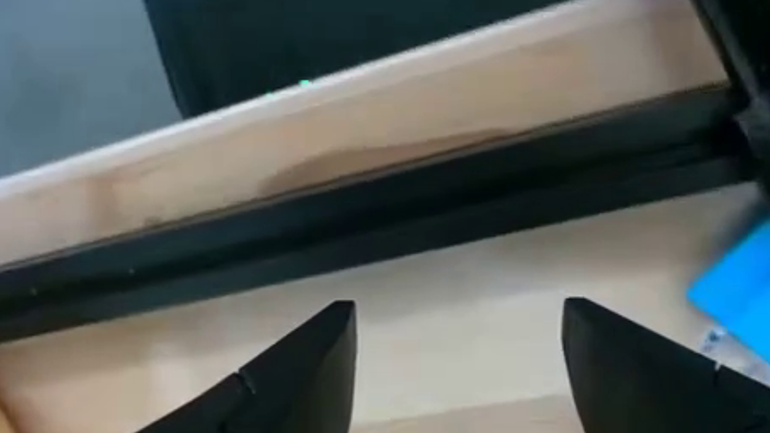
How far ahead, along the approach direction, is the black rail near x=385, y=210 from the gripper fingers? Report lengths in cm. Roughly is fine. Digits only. 3
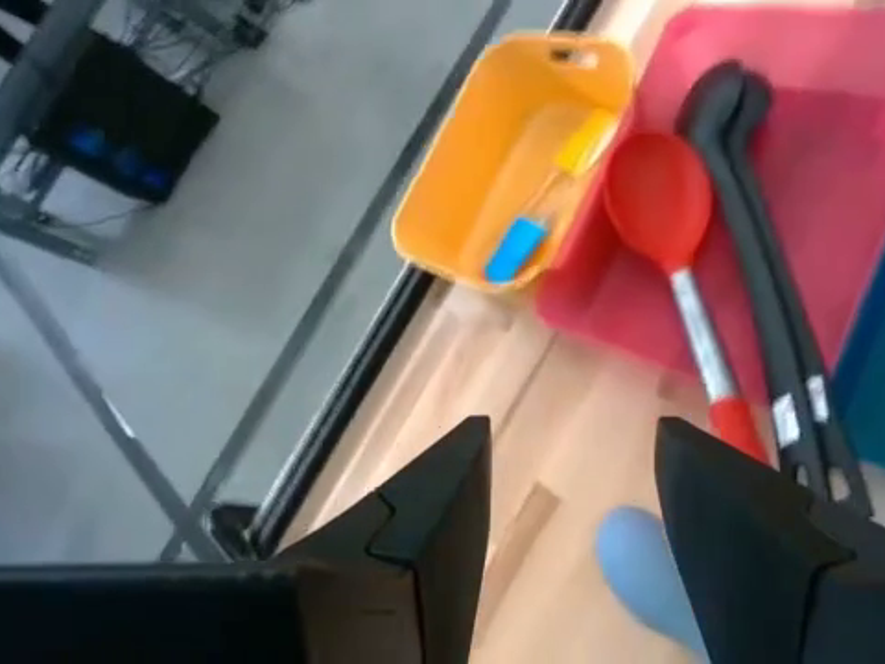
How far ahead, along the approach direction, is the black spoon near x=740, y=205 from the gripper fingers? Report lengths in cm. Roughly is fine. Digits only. 29
